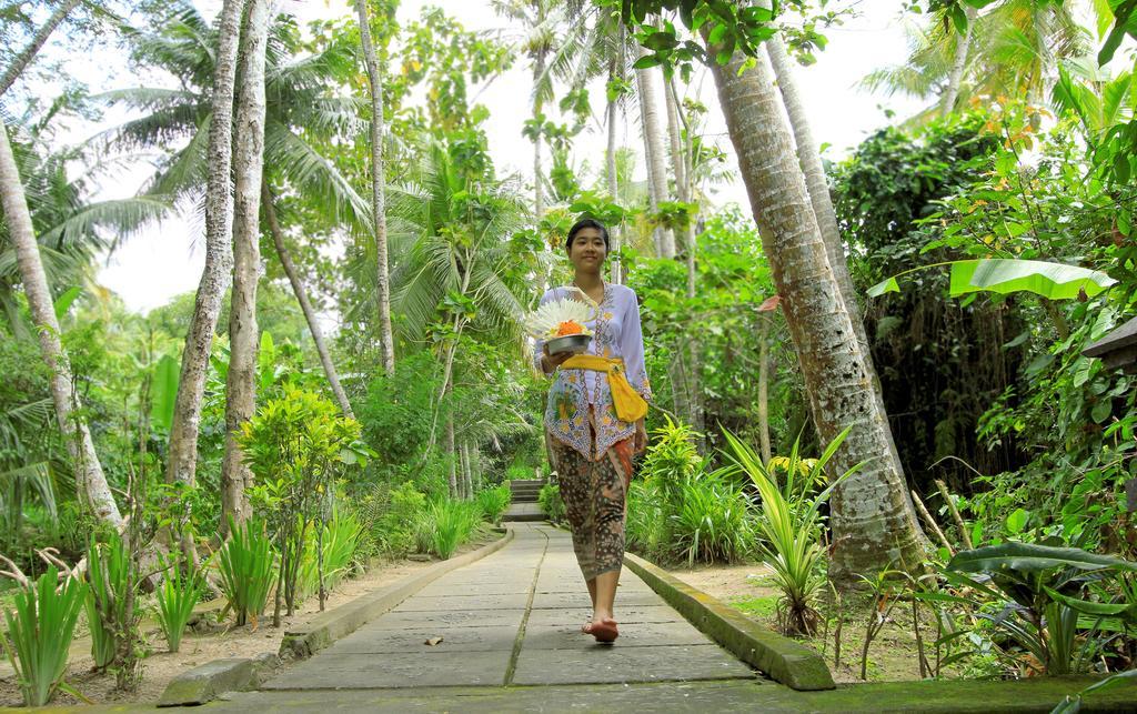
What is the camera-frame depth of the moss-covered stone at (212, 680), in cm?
278.7
